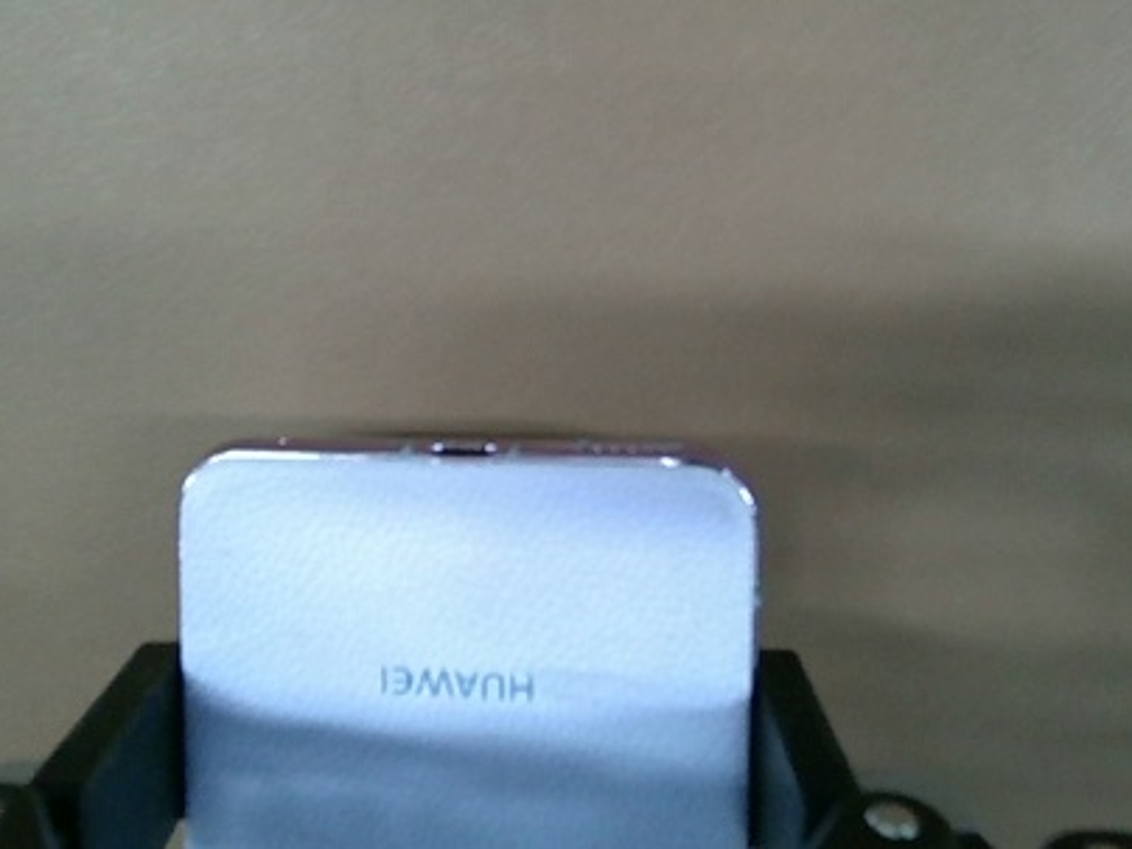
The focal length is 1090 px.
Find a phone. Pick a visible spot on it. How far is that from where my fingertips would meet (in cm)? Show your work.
Where the fingertips would meet: at (479, 690), depth: about 16.4 cm
Phone: at (472, 654), depth: about 13.9 cm
Ahead = object depth - fingertip depth = 13.9 - 16.4 = -2.5 cm
Right of the fingertips: about 0.1 cm
Down from the fingertips: about -1.4 cm
Straight-line distance = sqrt(ahead^2 + right^2 + down^2) = sqrt((-2.5)^2 + 0.1^2 + (-1.4)^2) = 2.9 cm
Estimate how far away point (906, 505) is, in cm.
17.4
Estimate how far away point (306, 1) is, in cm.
17.2
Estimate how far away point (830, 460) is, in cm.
17.4
